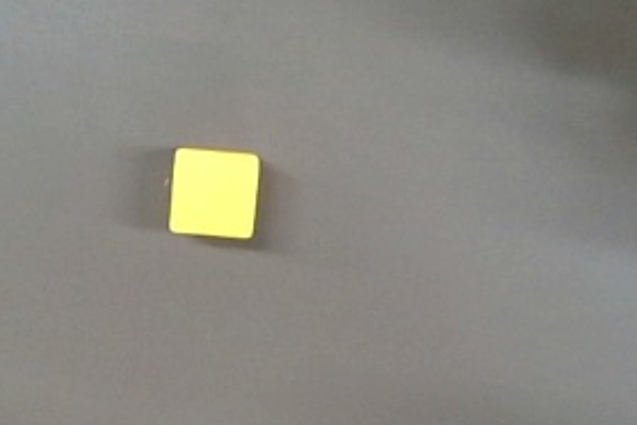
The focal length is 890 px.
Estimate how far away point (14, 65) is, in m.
0.551
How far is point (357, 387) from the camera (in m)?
0.598
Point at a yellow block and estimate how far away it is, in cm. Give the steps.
Pixel: (213, 181)
Edge pixels: (173, 189), (257, 197)
Size in the image = √((257 - 173)² + (197 - 189)²) = 84 px
True size ≈ 5.0 cm
Depth = focal length · true size / size in the image = 890 · 5.0 / 84 = 53.0 cm
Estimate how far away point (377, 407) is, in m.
0.602
